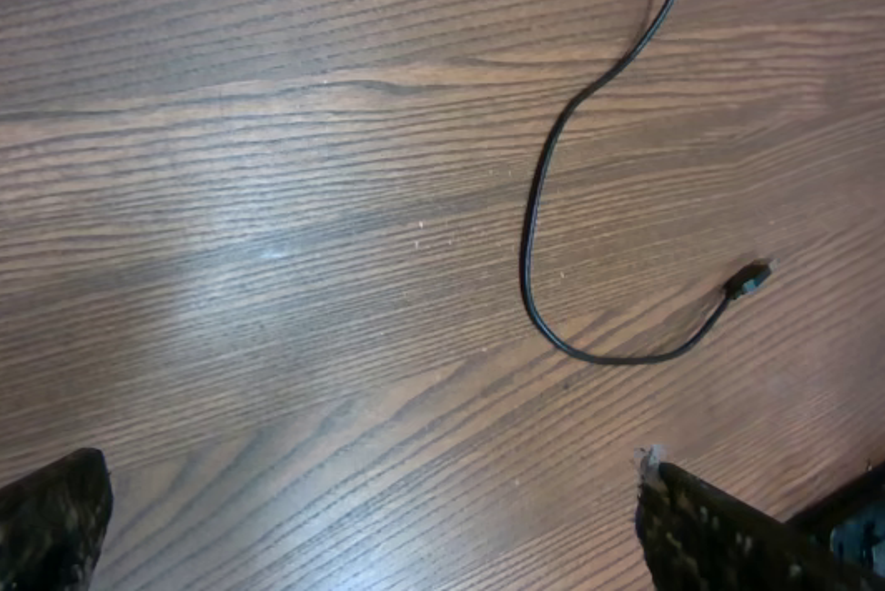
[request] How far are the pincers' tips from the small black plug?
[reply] 38.6 centimetres
